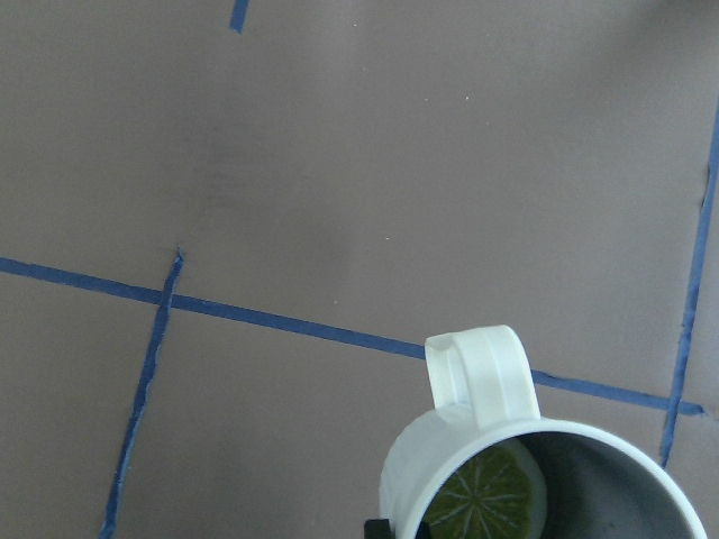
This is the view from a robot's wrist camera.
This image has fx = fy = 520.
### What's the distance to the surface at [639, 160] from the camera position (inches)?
16.5 in

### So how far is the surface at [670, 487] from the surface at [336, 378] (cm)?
24.6 cm

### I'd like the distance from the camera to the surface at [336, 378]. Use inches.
15.2 in

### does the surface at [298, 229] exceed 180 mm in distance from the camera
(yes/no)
yes

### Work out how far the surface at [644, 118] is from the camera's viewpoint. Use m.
0.422 m

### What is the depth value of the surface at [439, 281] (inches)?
15.7 in

